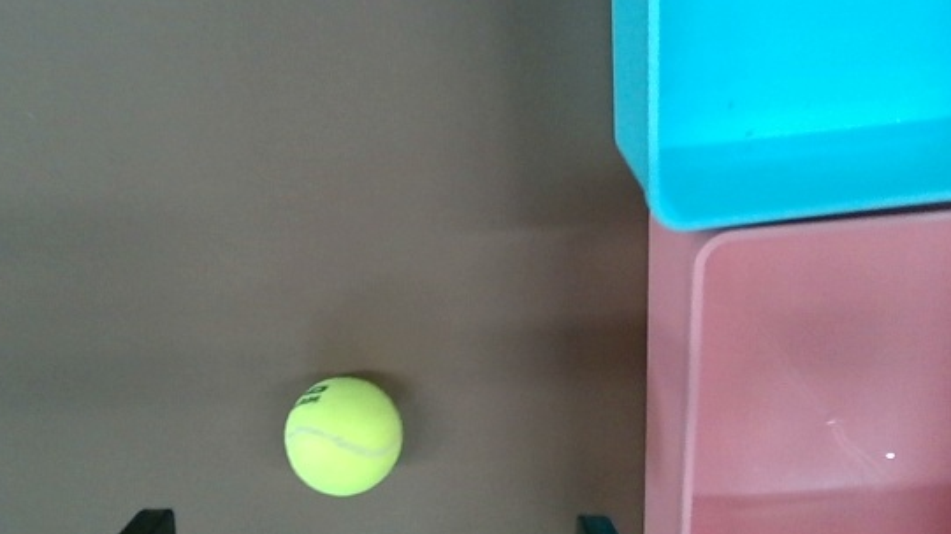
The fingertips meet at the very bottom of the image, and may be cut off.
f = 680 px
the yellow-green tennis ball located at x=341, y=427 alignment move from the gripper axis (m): left 0.034 / down 0.046
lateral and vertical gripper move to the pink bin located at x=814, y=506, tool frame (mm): right 267 / down 119
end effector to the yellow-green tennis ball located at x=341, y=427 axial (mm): 213
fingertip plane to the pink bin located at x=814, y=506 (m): 0.263
